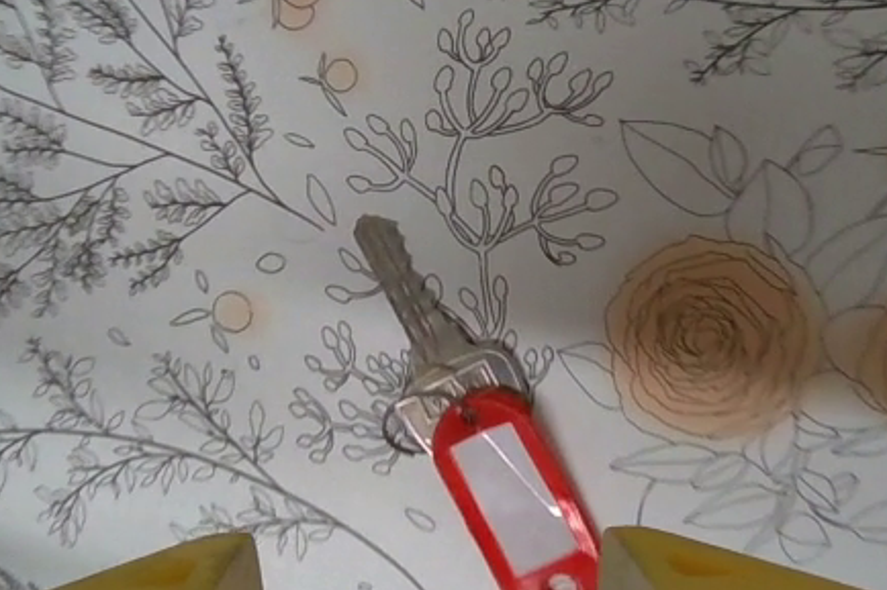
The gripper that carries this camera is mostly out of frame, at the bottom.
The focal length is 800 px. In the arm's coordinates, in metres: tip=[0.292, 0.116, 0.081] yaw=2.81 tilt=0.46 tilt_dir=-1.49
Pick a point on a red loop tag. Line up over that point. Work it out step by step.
Red loop tag: at (503, 476)
Where the gripper would land: (492, 437)
Gap right in the image ≈ 0.002 m
Gap up in the image ≈ -0.008 m
Image right, in the arm's axes = (cos(yaw), sin(yaw)) = (cos(2.81), sin(2.81)) = (-0.946, 0.326)
Image up, in the arm's axes = (-sin(yaw), cos(yaw)) = (-0.326, -0.946)
Move = gap right × image right + gap up × image up = 0.002 × (-0.946, 0.326) + (-0.008) × (-0.326, -0.946) = (0.001, 0.008) m
Goal = tip + move = (0.292, 0.116) + (0.001, 0.008) = (0.293, 0.124) m
Distance to move = √(0.001² + 0.008²) = 0.008 m
Lined up already (within 0.02 m)? 0.008 < 0.02, so yes
